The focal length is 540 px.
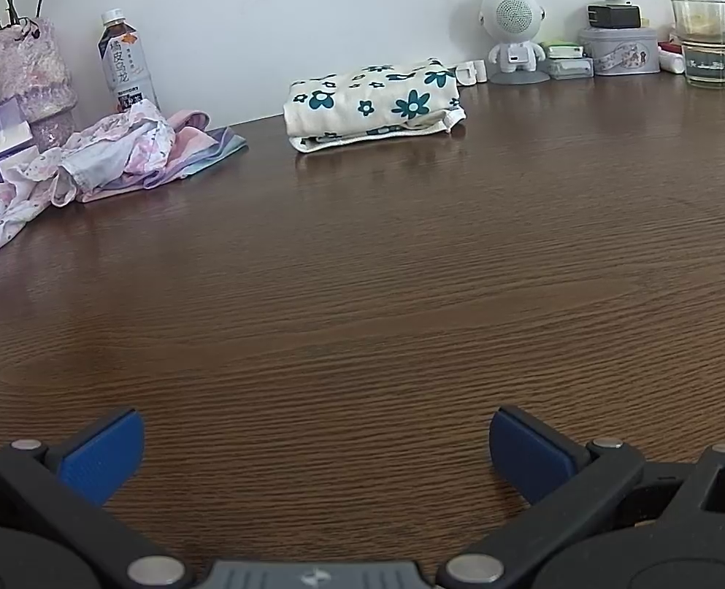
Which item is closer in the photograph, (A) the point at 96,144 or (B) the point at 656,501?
(B) the point at 656,501

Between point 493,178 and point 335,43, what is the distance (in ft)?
1.487

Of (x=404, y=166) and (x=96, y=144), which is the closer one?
(x=404, y=166)

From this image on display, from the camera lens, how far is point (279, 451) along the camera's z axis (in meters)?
0.176

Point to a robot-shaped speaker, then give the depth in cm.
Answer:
[514, 34], 64.2 cm

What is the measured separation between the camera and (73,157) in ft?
1.542

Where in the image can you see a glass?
(702,41)

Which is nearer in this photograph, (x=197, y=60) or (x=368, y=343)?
(x=368, y=343)

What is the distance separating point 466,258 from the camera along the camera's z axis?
0.269 metres

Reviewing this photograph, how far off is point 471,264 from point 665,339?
105 millimetres

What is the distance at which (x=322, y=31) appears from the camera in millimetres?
692

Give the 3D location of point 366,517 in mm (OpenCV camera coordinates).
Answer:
(2, 64, 146)

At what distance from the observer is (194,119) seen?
2.132ft

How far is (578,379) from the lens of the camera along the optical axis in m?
0.178

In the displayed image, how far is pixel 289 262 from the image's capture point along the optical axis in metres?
0.302

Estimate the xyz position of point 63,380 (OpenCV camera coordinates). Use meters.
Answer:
(-0.144, 0.043, 0.233)

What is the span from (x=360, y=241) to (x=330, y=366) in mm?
113

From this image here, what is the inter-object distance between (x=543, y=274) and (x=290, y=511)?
0.156 meters

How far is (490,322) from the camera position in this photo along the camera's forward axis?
0.717ft
